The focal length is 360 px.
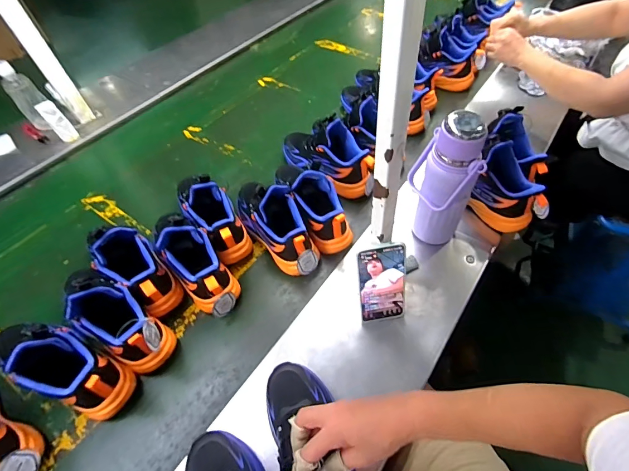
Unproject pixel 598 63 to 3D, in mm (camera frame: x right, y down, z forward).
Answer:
(920, -559, 1078)

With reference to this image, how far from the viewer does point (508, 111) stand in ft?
2.241

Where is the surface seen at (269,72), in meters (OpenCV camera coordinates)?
(-0.142, -0.528, 1.181)

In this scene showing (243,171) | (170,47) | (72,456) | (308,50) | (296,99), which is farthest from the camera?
(170,47)

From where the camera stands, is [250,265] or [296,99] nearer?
[250,265]

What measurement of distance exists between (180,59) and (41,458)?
115.5 cm

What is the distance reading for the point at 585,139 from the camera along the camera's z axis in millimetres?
904

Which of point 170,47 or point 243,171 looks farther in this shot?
point 170,47

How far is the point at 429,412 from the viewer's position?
1.168 ft

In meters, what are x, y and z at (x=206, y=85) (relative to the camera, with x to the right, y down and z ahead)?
(-0.325, -0.462, 1.141)

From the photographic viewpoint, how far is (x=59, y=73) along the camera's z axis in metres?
0.952

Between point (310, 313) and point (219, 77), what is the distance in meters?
0.879

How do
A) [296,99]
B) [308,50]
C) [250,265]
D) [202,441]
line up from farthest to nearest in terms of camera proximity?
1. [308,50]
2. [296,99]
3. [250,265]
4. [202,441]

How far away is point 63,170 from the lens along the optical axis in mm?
968

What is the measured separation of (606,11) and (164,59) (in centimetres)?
133.2

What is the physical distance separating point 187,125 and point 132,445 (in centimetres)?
78.1

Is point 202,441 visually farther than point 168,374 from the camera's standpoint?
No

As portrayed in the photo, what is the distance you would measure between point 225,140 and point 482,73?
0.796 m

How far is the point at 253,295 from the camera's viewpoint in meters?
0.709

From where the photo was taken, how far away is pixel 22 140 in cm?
101.4

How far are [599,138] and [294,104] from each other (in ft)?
2.719

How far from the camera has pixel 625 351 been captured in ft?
3.914

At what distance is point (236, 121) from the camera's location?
1.038m
